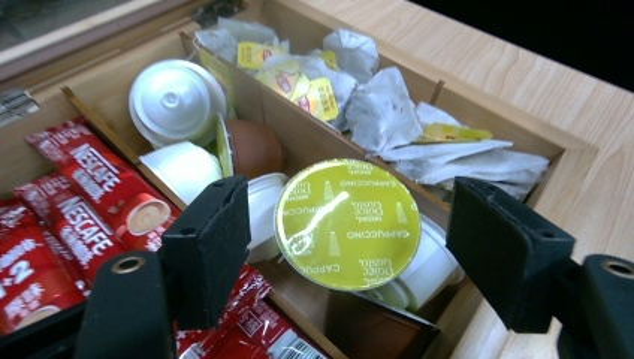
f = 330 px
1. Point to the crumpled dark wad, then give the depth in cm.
This image doesn't seem to have a crumpled dark wad in it.
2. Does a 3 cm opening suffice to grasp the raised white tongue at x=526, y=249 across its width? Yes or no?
I don't see the raised white tongue anywhere in the frame.
